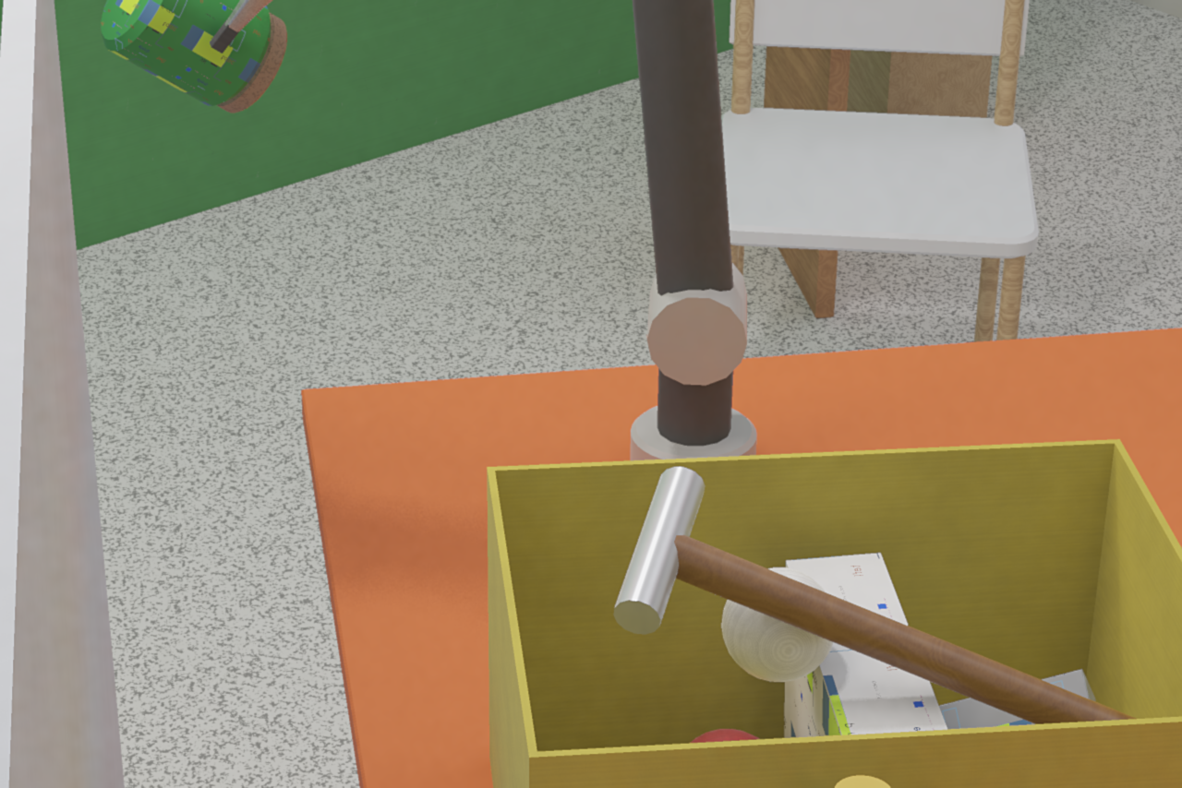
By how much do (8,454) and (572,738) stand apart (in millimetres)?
641

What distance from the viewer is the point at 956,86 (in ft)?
15.557

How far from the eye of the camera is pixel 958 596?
5.636 ft

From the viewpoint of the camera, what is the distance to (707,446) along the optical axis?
80.25 inches

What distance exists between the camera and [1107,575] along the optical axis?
5.583 ft

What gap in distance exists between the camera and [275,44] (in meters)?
1.922

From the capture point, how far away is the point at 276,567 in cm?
362.8

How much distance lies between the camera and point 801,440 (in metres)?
2.118

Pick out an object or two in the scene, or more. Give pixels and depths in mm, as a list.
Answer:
- hammer [819,613]: 1500 mm

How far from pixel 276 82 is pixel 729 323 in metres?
2.786

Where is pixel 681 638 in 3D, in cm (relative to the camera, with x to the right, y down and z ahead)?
(5.8, 15.8, 171.1)

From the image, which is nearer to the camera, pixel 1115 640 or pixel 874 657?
pixel 874 657

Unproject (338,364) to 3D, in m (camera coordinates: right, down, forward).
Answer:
(-0.394, -0.045, 4.146)

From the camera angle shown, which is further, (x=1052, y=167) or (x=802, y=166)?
(x=1052, y=167)

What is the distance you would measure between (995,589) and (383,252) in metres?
2.876

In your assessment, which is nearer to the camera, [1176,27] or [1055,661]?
[1055,661]

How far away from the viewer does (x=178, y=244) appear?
177.96 inches

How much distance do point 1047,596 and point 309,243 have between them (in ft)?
9.639
